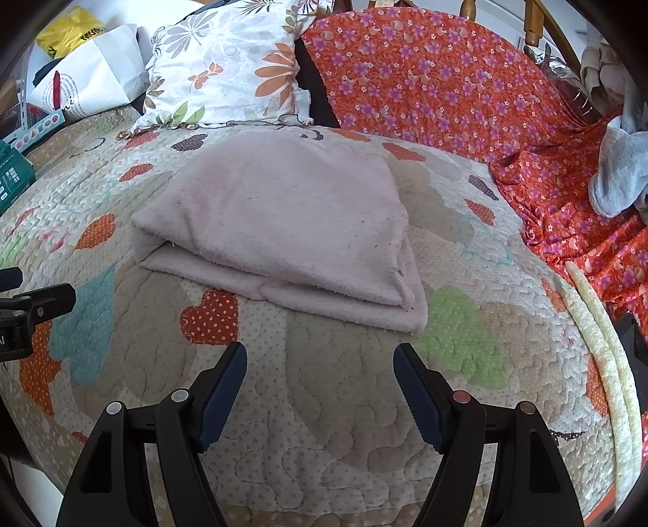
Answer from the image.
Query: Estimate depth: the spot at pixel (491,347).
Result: about 15.8 cm
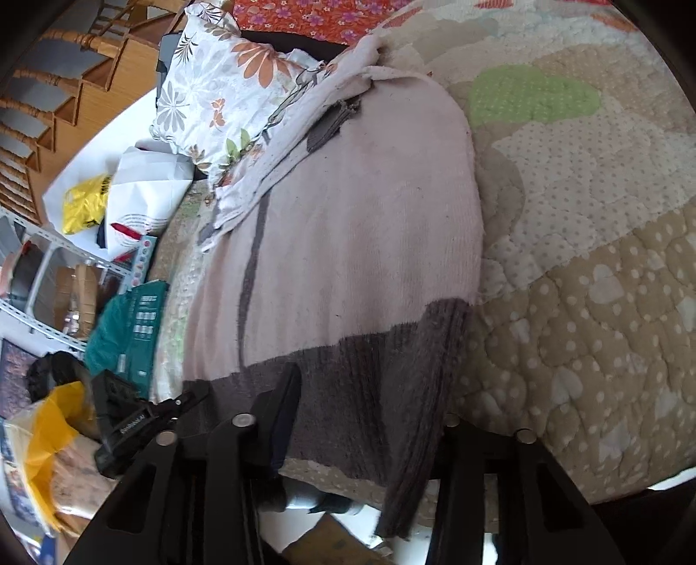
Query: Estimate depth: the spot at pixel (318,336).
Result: about 15.2 cm
